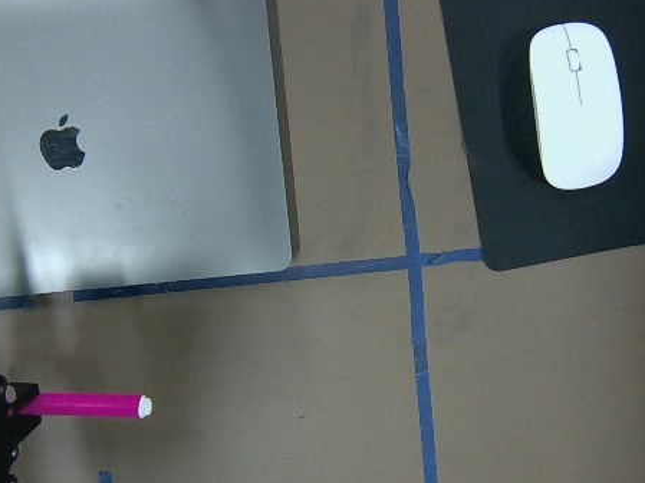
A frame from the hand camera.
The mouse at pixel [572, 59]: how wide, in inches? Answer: around 2.3 in
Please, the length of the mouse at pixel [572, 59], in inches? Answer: around 4.4 in
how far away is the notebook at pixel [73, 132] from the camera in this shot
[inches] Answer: around 18.6 in
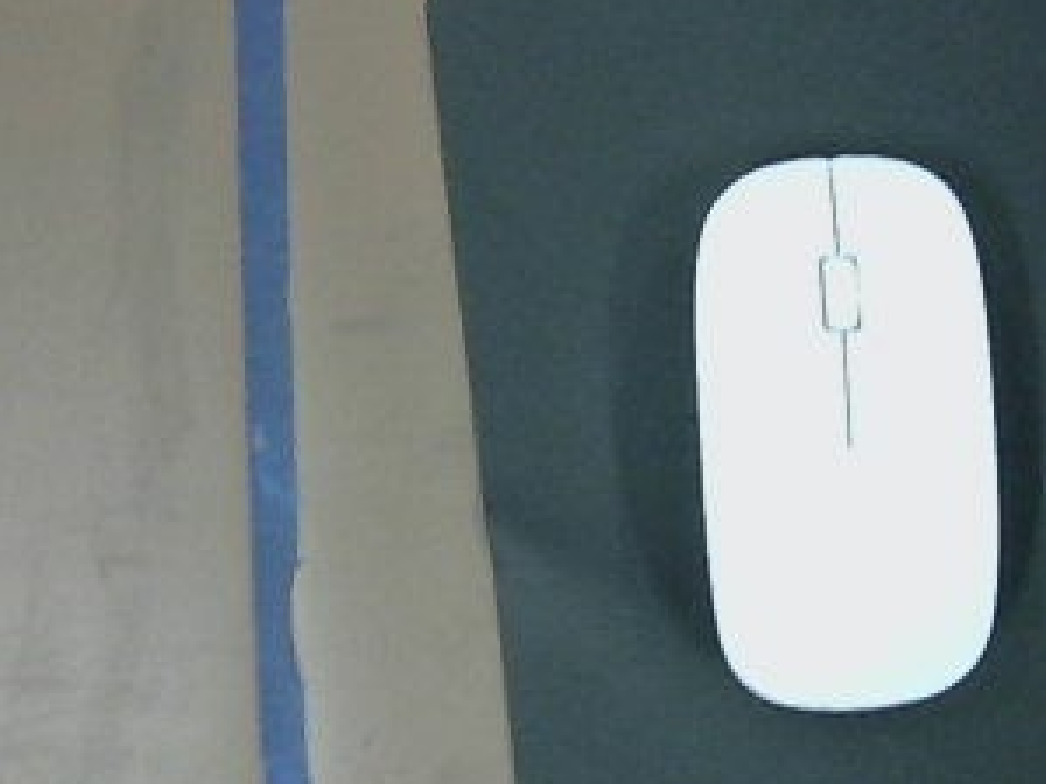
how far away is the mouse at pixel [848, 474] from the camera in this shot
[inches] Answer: around 12.6 in
